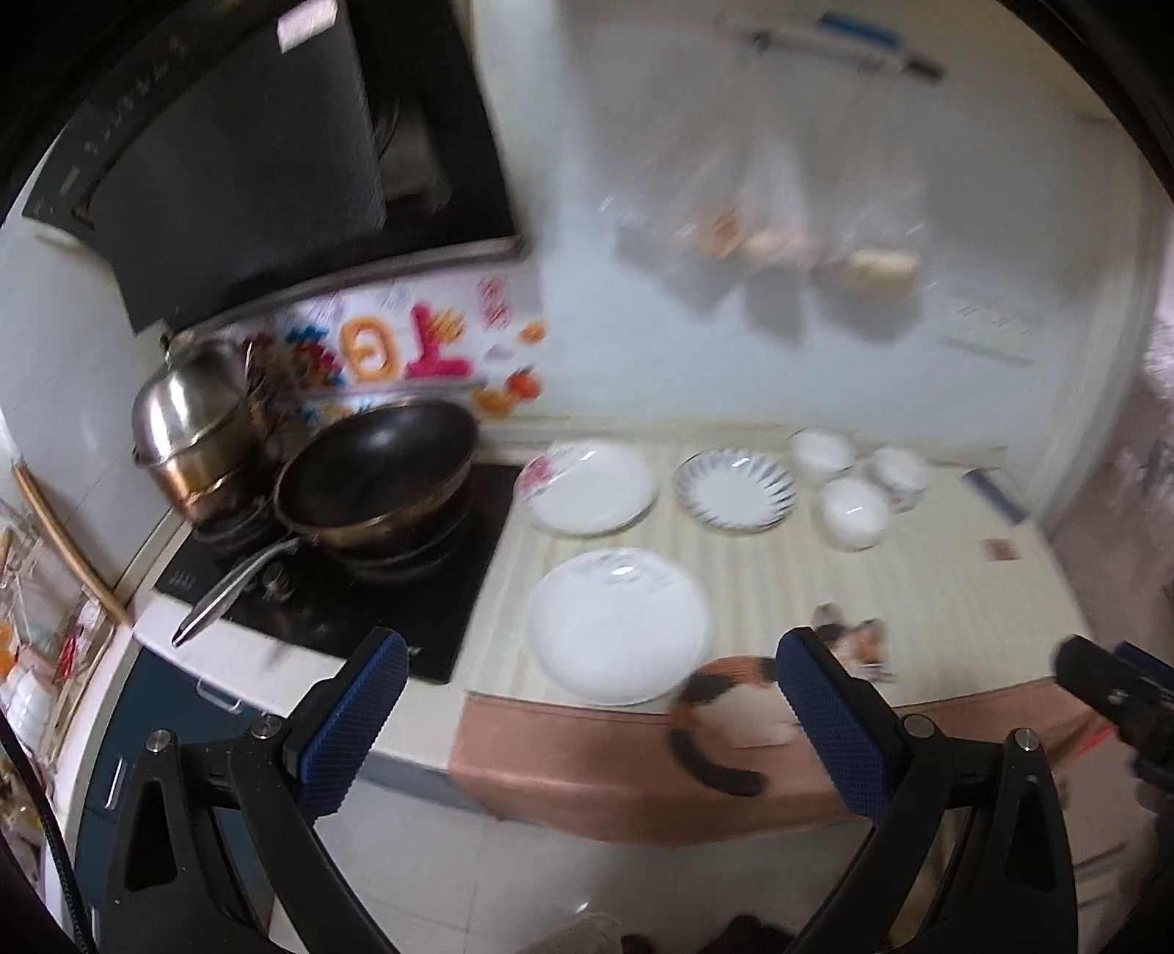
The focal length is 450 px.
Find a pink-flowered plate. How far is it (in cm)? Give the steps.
Location: (588, 486)
Edges: (516, 489), (658, 489)
Size in the image = 658 - 516 = 142 px
True size: about 21.4 cm
Distance = focal length * true size / size in the image = 450 * 21.4 / 142 = 67.8 cm
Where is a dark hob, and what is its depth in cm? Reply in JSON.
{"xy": [353, 588], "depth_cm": 56.0}
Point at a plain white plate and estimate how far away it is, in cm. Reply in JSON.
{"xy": [618, 624], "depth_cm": 51.3}
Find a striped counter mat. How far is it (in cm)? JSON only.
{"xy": [844, 588], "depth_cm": 51.8}
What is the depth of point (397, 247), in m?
0.450
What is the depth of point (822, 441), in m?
0.644
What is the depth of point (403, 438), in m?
0.620
